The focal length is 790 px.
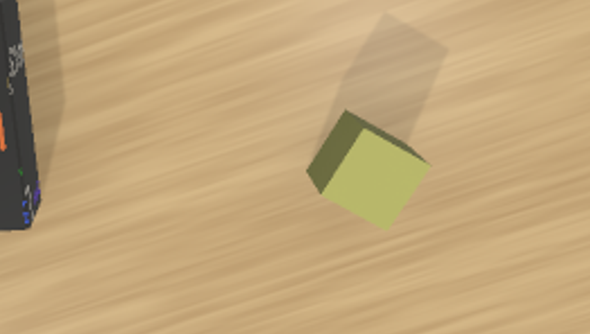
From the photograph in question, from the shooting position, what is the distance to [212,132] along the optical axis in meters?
0.24

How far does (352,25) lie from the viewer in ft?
0.79

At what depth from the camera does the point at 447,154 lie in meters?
0.26

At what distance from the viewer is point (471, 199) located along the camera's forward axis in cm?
26.3

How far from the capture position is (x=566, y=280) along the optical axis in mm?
277

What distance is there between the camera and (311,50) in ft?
0.79

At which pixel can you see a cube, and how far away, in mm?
(365, 170), 230 mm

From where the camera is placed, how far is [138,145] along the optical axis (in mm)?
239
